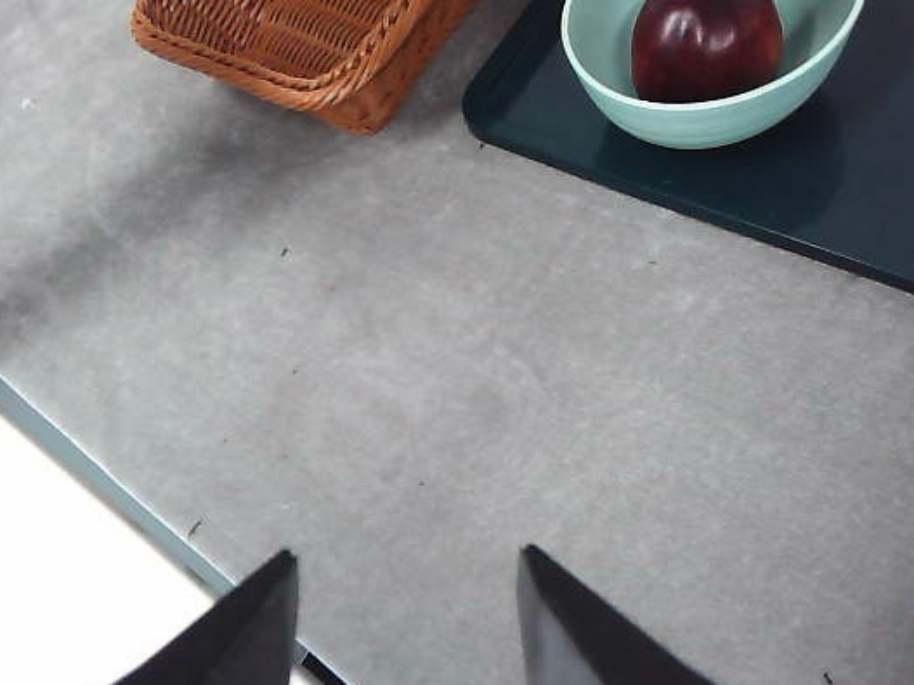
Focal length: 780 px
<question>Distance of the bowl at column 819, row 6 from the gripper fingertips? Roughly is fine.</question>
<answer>340mm</answer>
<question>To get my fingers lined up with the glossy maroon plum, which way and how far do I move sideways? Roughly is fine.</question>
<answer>right by 124mm</answer>
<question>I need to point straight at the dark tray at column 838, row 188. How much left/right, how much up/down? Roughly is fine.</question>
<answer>right by 183mm / up by 30mm</answer>
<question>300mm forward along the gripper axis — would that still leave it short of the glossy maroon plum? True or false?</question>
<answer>false</answer>
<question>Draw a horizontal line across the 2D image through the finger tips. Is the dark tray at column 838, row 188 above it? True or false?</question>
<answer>true</answer>
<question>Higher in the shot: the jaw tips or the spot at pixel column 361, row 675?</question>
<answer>the jaw tips</answer>
